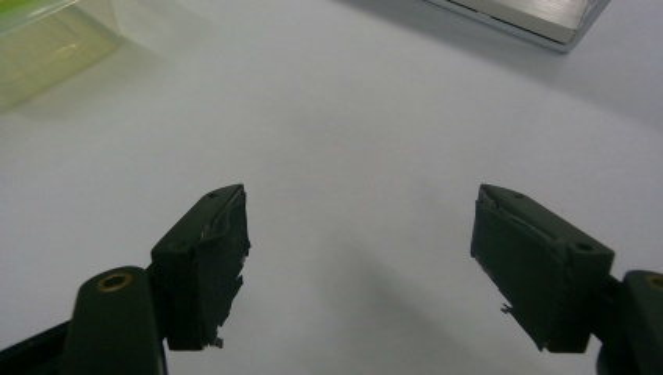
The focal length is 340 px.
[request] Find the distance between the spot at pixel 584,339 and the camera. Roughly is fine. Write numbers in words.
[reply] Seventy-one millimetres
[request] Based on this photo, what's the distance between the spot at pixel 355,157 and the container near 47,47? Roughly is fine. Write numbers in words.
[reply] One hundred seventy-six millimetres
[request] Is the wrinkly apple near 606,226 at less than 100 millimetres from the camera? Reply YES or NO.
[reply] No wrinkly apple in this image
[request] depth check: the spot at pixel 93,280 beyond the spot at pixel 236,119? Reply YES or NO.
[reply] NO
